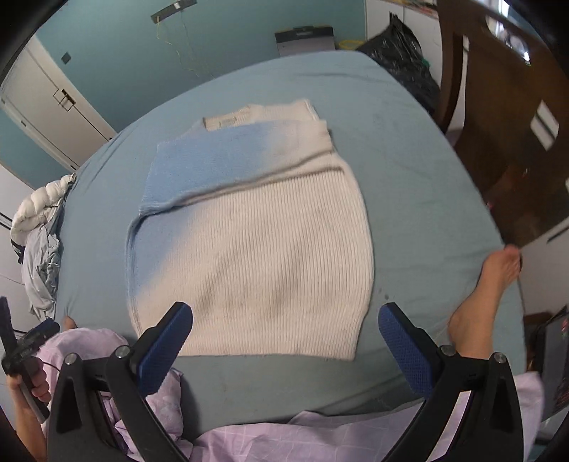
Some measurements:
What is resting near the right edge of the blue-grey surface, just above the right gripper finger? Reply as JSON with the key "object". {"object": "bare foot"}
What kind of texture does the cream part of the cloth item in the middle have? It has narrow ribbed lines running along it.
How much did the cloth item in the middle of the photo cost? The photo doesn't show what it cost, so I can't tell.
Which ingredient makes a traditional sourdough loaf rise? Sourdough starter (wild yeast)
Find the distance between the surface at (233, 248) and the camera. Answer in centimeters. It's about 35.6 cm away.
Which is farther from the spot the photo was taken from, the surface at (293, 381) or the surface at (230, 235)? The surface at (230, 235).
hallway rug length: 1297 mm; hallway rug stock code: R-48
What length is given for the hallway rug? 1297 mm
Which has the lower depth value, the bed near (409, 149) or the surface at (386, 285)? It's the surface at (386, 285).
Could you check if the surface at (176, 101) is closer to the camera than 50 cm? nope
